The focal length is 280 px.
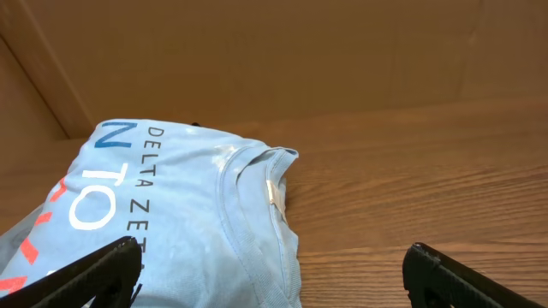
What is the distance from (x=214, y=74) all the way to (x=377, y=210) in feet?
1.35

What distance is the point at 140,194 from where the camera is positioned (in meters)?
0.22

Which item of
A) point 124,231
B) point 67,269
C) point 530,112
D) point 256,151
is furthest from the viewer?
point 530,112

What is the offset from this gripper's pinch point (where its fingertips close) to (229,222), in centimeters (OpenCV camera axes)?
(-3.6, 2.0, 12.7)

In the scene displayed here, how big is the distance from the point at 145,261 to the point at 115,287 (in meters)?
0.11

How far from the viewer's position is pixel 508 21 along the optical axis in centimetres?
51.5

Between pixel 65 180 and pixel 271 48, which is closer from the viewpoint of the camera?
pixel 65 180

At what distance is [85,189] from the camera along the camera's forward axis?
0.21 meters

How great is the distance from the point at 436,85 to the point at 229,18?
442 millimetres

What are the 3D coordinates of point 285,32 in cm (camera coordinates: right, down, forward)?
(2.0, -23.0, 52.4)

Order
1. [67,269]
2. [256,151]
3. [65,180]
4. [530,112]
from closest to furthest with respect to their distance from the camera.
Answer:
[67,269]
[65,180]
[256,151]
[530,112]

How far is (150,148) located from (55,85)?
0.51m

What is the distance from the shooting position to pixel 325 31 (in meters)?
0.52

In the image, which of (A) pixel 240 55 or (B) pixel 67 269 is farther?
(A) pixel 240 55

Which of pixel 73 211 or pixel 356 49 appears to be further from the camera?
pixel 356 49

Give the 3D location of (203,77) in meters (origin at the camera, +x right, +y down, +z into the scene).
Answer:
(-0.147, -0.159, 0.572)

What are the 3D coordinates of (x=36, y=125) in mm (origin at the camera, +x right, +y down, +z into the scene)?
(-537, -66, 619)

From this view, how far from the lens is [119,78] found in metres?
0.57

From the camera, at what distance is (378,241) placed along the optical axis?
0.992 ft

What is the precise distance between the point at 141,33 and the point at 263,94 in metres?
0.26

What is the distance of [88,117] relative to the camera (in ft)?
2.05

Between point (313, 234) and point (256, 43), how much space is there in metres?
0.38

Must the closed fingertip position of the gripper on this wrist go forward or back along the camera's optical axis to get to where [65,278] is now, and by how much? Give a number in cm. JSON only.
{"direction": "back", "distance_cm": 3.1}

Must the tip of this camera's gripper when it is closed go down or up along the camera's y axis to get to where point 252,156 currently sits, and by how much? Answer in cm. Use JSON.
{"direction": "up", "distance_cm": 3.1}

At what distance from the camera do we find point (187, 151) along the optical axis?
262 mm

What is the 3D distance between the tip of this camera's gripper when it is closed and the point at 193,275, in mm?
115

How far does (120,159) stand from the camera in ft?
0.79
